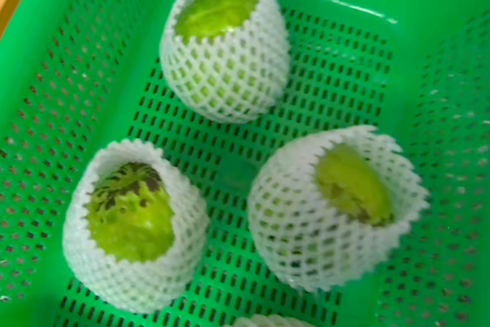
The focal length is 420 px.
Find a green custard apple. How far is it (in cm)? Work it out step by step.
Position in the image: (128, 211)
Edge pixels: (117, 169), (141, 262)
Span in the image = √((141 - 117)² + (262 - 169)²) = 96 px
Physical span ≈ 4.5 cm
Distance = focal length × physical span / span in the image = 420 × 4.5 / 96 = 19.7 cm
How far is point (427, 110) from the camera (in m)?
0.27
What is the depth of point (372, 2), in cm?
31.8
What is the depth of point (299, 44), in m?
0.32
